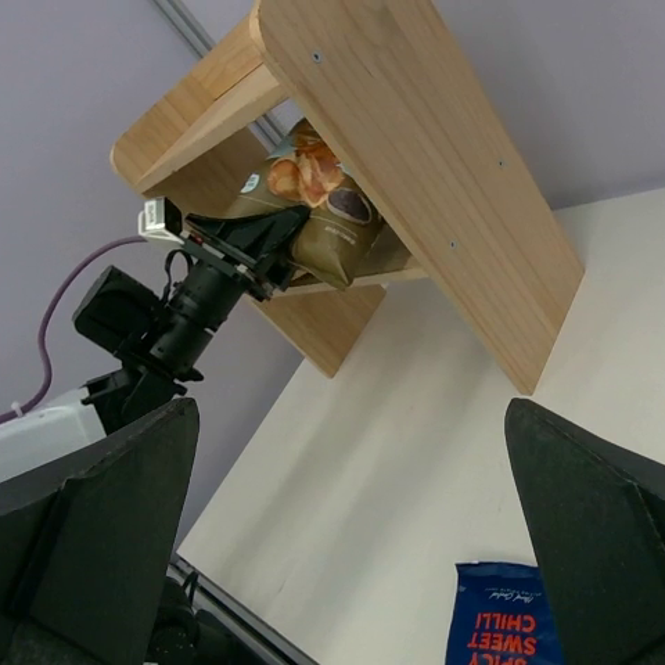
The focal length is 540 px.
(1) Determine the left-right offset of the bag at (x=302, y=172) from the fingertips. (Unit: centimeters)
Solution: Lining my fingers up with the bag at (x=302, y=172) takes a sideways move of 4.9 cm to the left.
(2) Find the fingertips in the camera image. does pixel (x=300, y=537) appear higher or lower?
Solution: In the camera image, pixel (x=300, y=537) appears lower than the fingertips.
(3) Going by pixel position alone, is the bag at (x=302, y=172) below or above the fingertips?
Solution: In the image, the bag at (x=302, y=172) is above the fingertips.
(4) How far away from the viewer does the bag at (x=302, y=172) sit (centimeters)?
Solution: Along the camera's viewing axis, the bag at (x=302, y=172) is 52.8 cm out.
